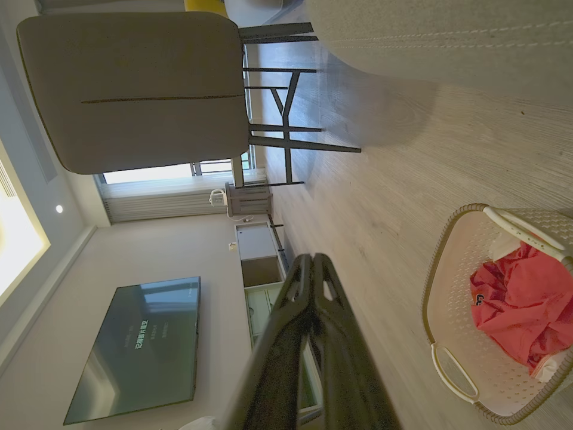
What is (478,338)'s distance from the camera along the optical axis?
48.8 centimetres

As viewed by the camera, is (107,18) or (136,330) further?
(136,330)

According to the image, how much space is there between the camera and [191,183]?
11.661 feet

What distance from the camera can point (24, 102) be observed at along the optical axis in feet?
9.00

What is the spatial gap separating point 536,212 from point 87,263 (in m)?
3.47

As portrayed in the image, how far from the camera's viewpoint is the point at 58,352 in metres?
2.13

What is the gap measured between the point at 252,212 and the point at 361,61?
2.83 m

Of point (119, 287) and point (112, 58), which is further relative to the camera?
point (119, 287)

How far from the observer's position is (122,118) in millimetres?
814

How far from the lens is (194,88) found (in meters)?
0.85

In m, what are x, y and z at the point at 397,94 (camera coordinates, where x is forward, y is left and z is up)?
(0.784, -0.307, 0.333)

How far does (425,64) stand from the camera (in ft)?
0.78

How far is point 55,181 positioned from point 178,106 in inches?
119.58

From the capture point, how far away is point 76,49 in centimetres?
72.5

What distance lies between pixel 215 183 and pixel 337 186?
2.45 metres

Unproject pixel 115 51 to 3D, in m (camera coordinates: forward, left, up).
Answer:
(0.751, 0.426, 0.409)

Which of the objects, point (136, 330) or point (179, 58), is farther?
point (136, 330)

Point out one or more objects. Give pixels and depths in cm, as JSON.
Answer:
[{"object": "TV", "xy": [137, 346], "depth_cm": 201.7}]
